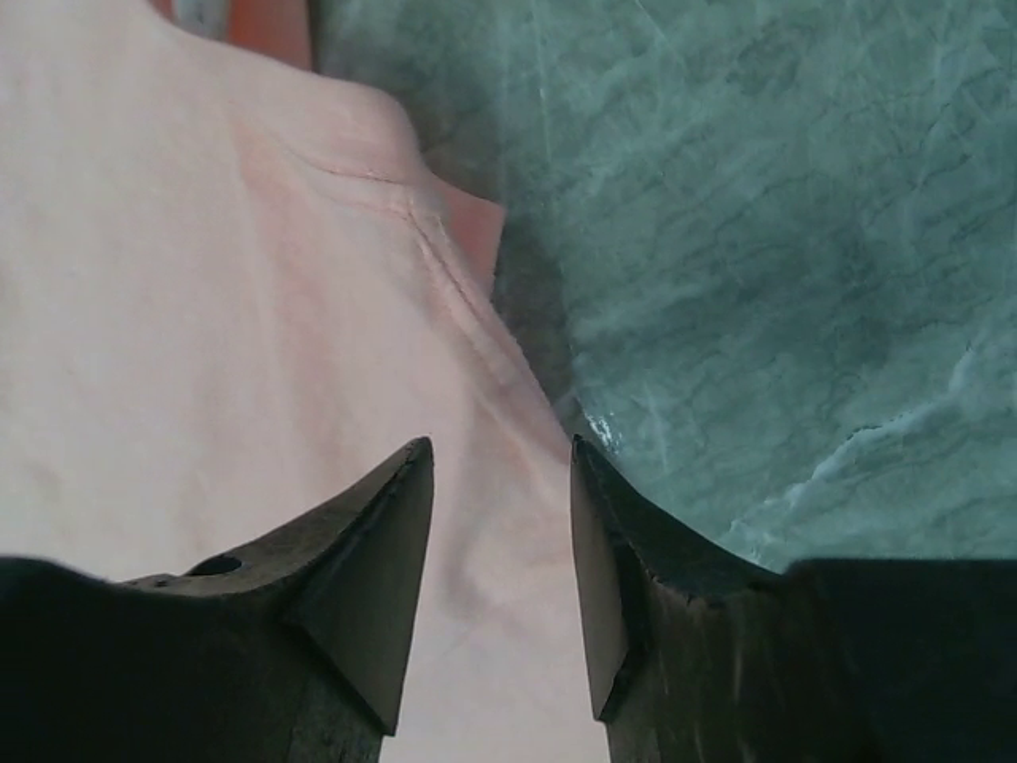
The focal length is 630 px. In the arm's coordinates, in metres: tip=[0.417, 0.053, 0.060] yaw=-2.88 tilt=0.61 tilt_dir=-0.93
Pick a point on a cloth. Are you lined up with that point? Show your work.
Cloth: at (245, 305)
Going straight down, the gripper lands at: (539, 399)
Error right in the image ~ -0.101 m
Error up in the image ~ 0.023 m
Image right, in the arm's axes = (cos(yaw), sin(yaw)) = (cos(-2.88), sin(-2.88)) = (-0.966, -0.259)
Image up, in the arm's axes = (-sin(yaw), cos(yaw)) = (0.259, -0.966)
Move = error right * image right + error up * image up = -0.101 * (-0.966, -0.259) + 0.023 * (0.259, -0.966) = (0.104, 0.004) m
New position = tip + move = (0.417, 0.053) + (0.104, 0.004) = (0.521, 0.057) m
Distance to move = sqrt(0.104**2 + 0.004**2) = 0.104 m
Lined up (within 0.02 m)? 0.104 >= 0.02, so no
